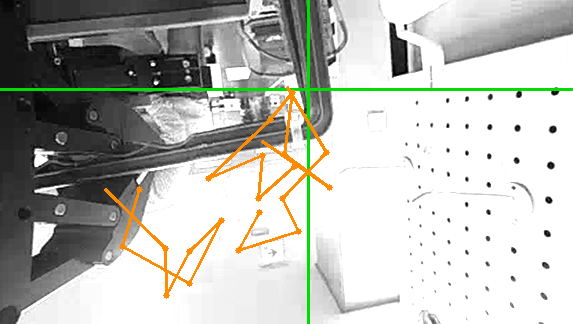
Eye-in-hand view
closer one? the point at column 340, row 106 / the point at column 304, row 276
point at column 340, row 106
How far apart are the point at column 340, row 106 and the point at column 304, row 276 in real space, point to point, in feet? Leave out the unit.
6.1
